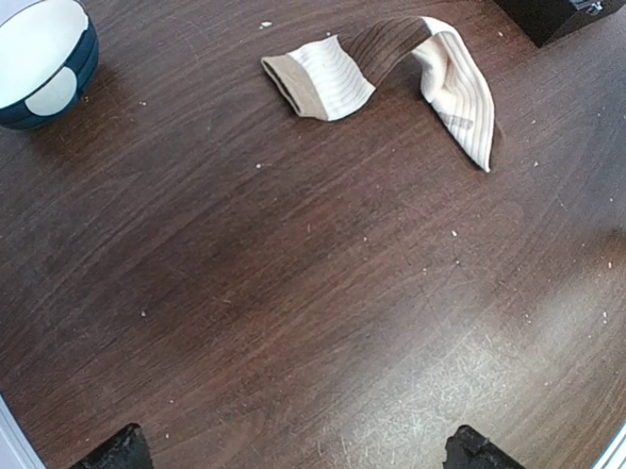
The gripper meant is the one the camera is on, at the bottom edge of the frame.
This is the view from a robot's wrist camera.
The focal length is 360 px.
For the fingertips to be even with the black box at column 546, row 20, the arm must advance 28 centimeters.
Aiming the tool tip at the black box without moving forward requires 27 centimeters right and 22 centimeters up.
Depth aside, aligning with the tan ribbed sock needs a move of 3 centimeters right and 12 centimeters up.
Along the gripper's pointing direction, the tan ribbed sock lies ahead of the fingertips by 23 centimeters.
